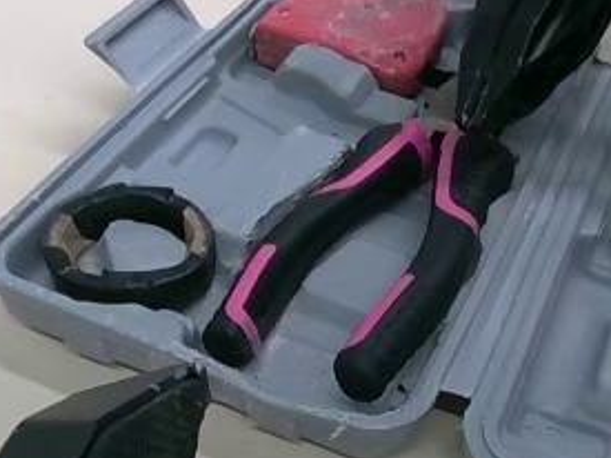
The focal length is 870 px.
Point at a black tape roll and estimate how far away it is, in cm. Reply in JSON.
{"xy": [161, 290], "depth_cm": 22.2}
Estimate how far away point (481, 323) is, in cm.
22.3
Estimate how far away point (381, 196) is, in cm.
25.5
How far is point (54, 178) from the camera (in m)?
0.240
